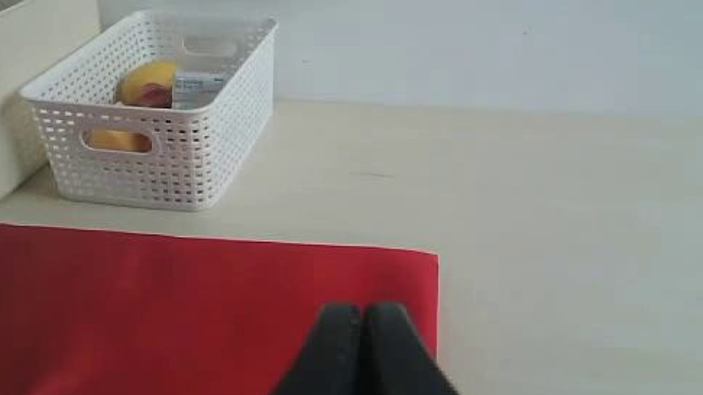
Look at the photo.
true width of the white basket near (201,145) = 21.2 cm
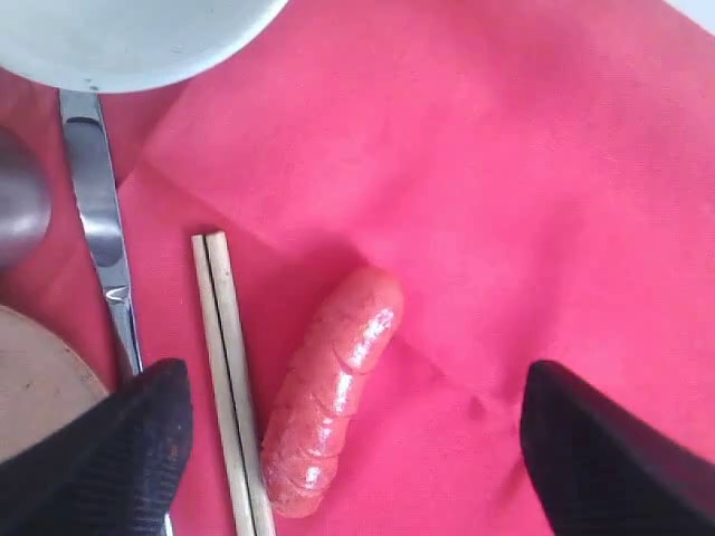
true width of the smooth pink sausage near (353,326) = 2.6 cm
